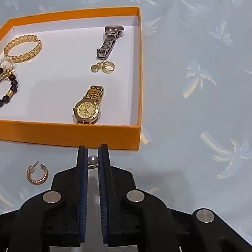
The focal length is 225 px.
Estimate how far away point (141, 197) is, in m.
0.075
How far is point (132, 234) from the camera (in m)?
0.064
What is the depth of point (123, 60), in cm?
25.9
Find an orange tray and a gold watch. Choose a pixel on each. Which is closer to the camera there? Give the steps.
Orange tray: at (38, 131), depth: about 17.6 cm
Gold watch: at (88, 106), depth: about 19.9 cm
Compare the depths: 17.6 < 19.9
Answer: orange tray
